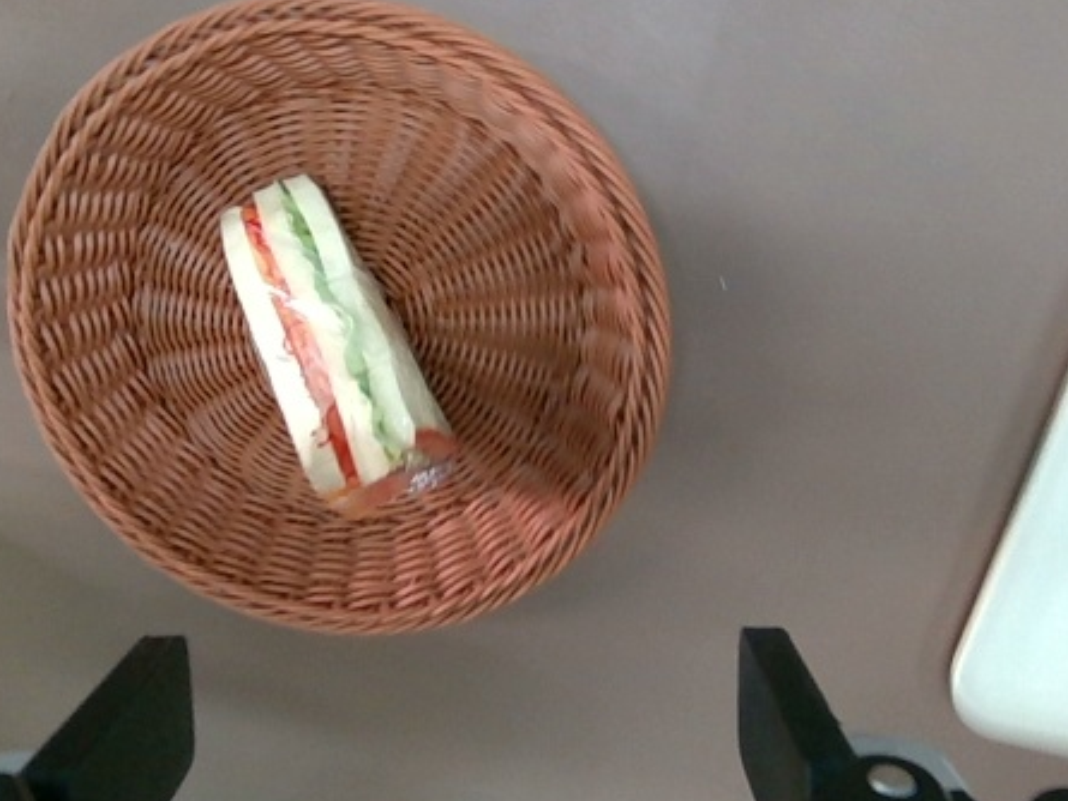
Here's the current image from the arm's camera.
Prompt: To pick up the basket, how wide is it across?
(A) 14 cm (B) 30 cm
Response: (B)

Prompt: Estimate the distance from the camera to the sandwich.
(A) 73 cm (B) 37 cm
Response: (B)

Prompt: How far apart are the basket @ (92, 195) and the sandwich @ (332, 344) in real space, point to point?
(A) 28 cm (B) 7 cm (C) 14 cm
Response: (C)

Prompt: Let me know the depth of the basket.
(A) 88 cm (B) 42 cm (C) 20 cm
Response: (B)

